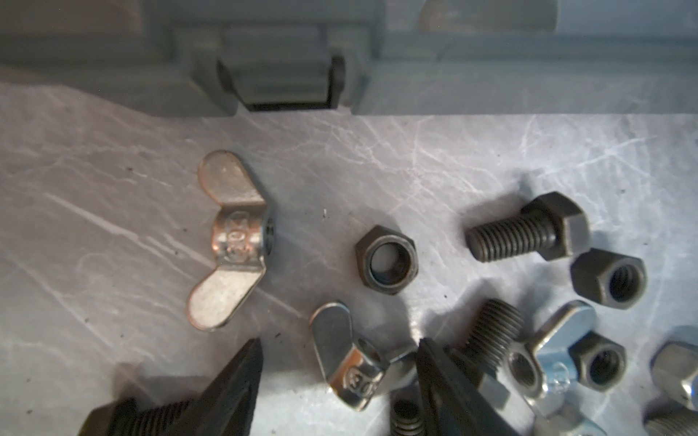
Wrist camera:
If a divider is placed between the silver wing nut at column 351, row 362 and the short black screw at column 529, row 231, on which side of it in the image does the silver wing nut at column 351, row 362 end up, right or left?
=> left
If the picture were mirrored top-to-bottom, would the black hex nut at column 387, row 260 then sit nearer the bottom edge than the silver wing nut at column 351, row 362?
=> yes
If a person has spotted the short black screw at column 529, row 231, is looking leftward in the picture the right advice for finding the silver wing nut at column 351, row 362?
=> yes
